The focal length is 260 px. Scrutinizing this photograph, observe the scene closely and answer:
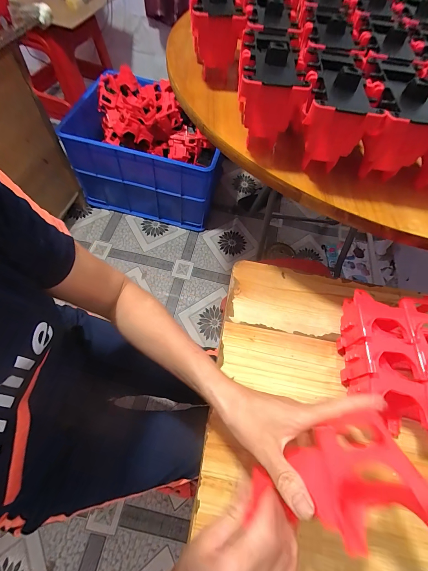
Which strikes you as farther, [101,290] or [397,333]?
[397,333]

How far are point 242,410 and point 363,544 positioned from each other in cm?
14.9

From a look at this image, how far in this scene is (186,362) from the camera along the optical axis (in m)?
0.30

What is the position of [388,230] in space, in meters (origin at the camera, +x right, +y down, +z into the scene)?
(0.223, -0.070, 0.334)

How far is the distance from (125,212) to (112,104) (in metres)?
0.43

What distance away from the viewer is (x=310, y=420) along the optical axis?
0.25 meters

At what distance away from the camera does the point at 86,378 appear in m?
0.49

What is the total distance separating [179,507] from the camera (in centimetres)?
72.6

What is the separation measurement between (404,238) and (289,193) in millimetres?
157

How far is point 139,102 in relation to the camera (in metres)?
1.05

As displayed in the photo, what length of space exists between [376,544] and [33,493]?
1.566 ft

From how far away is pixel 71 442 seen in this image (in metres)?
0.45

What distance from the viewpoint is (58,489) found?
0.41 meters

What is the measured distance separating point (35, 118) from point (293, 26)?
90.2 cm

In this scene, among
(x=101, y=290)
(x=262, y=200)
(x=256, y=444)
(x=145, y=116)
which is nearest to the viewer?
(x=256, y=444)

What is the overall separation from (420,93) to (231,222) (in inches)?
39.36

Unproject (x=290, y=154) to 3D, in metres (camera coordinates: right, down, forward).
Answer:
(0.108, -0.184, 0.369)

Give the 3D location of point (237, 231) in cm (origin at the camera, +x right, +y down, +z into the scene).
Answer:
(11.1, -25.4, 123.8)

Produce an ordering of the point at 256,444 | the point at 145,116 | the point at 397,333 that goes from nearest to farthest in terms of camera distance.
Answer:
the point at 256,444, the point at 397,333, the point at 145,116

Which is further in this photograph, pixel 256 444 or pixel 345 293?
pixel 345 293

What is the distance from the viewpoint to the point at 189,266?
112.2 cm

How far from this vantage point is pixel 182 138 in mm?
1068

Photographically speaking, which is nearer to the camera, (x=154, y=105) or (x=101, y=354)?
(x=101, y=354)
